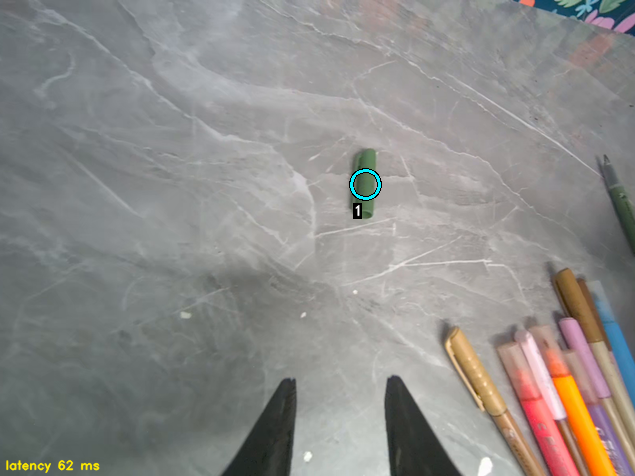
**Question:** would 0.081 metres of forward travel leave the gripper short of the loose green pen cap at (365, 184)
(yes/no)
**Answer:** yes

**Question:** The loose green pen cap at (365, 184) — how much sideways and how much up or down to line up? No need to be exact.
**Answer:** right 0.02 metres, up 0.03 metres

